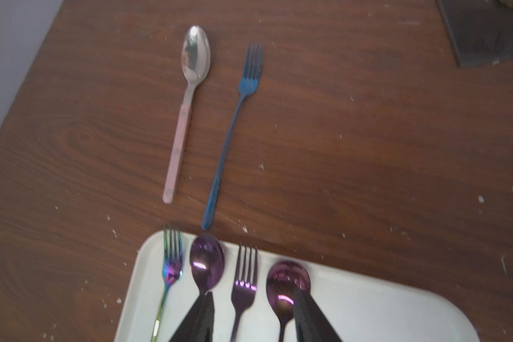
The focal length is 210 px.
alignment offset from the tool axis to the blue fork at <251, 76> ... right: 0.2 inches, up: 3.4 inches
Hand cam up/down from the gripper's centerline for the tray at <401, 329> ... down
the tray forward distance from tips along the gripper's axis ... 1.7 inches
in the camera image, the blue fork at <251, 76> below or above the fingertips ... above
